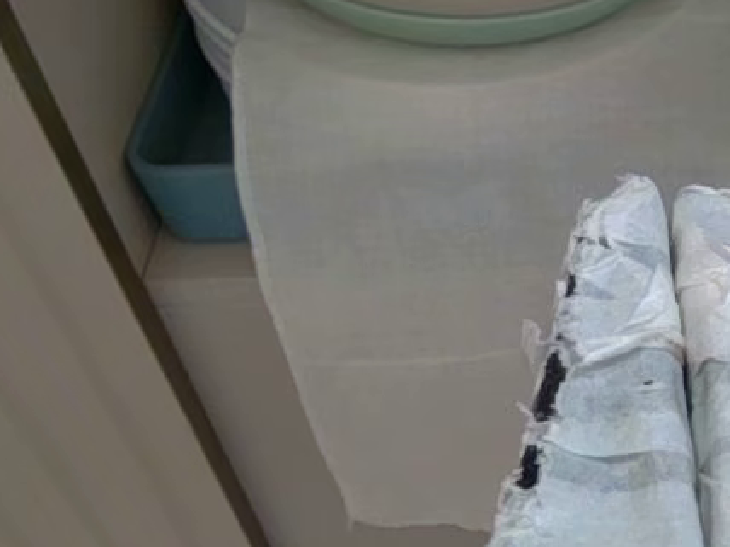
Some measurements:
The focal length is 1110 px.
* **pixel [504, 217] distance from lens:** 16.6 in
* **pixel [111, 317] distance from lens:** 17.5 in
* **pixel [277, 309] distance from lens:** 17.9 in
